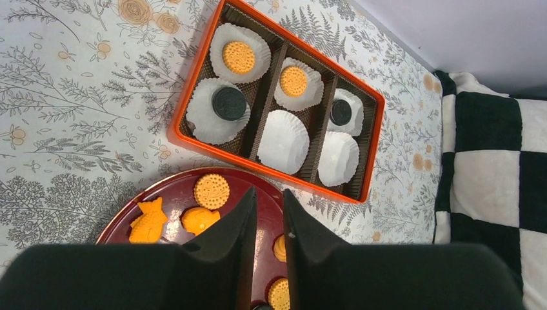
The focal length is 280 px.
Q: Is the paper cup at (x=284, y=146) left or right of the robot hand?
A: Right.
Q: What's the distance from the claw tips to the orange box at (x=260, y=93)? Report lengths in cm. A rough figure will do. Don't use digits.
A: Twenty-eight centimetres.
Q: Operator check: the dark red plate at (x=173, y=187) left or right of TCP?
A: Left.
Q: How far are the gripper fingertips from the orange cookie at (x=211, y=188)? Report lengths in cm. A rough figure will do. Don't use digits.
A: Twenty-four centimetres.
